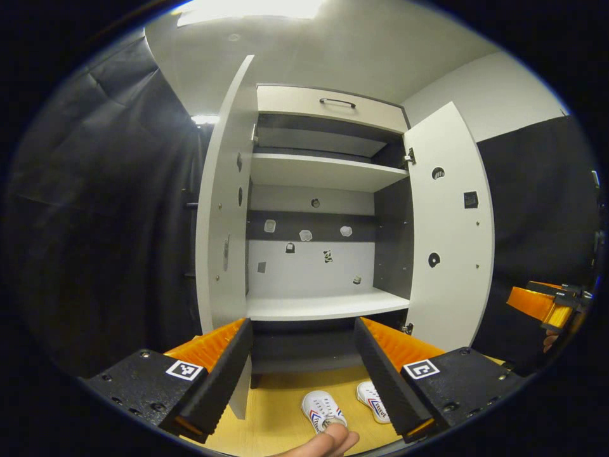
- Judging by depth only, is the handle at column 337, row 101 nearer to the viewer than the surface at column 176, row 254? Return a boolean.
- true
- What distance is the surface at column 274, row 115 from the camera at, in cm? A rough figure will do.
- Somewhere near 51 centimeters.
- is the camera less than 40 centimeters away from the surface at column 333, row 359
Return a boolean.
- false
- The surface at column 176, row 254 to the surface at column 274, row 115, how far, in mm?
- My estimate is 787 millimeters.
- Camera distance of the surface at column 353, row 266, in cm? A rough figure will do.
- I'd say 78 centimeters.
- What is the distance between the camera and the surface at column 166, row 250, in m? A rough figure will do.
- The camera is 0.74 meters from the surface at column 166, row 250.
